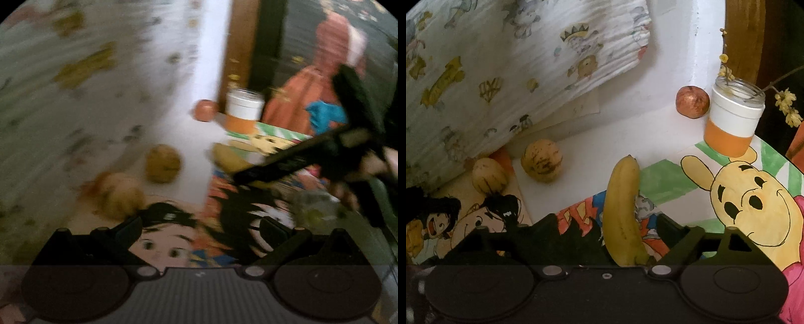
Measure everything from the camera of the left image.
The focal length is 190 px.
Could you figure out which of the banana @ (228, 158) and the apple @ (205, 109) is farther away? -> The apple
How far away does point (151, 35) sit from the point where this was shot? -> 19.9 cm
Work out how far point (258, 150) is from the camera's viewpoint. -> 38.7 cm
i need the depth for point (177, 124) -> 43.2 cm
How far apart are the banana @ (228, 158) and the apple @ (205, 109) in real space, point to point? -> 22.3 cm
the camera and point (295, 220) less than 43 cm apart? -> Yep
